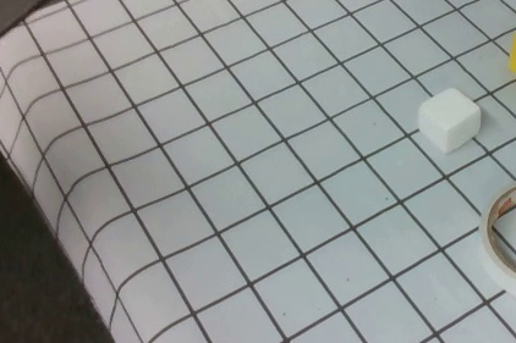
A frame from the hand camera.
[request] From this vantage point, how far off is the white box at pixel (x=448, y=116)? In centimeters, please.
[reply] Roughly 53.0 cm.
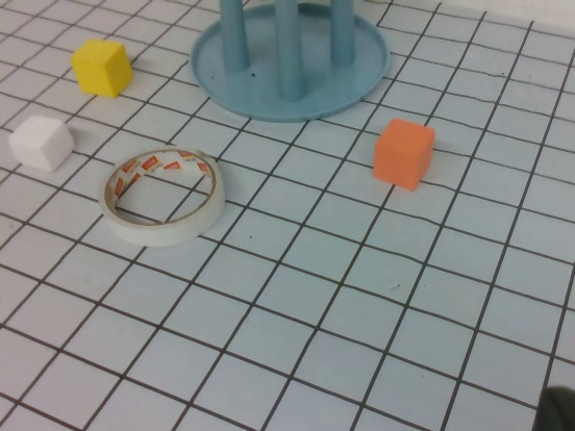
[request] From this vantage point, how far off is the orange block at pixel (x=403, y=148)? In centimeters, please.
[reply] Roughly 47.4 cm.
